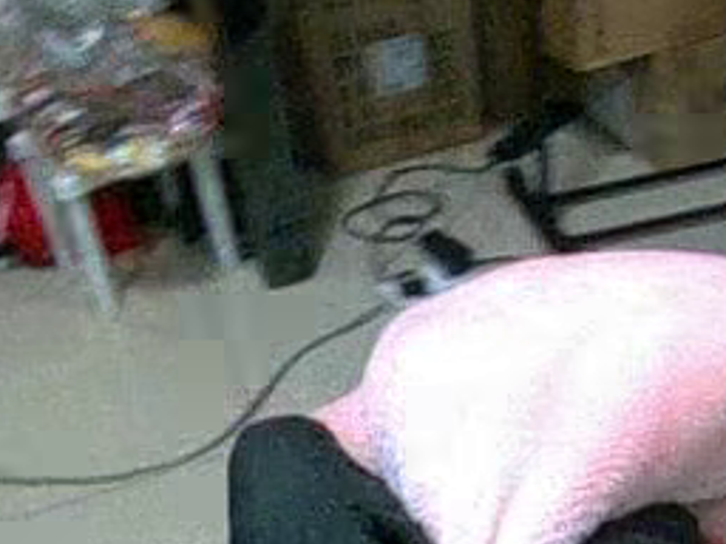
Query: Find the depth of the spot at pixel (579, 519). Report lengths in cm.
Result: 7.2 cm
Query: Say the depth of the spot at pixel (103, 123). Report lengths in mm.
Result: 1598 mm
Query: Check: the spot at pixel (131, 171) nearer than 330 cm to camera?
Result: yes
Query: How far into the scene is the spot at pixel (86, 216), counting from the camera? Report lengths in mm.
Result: 1652 mm
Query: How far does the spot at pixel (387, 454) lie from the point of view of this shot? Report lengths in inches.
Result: 3.3 in
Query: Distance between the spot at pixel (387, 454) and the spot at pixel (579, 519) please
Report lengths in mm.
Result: 16 mm
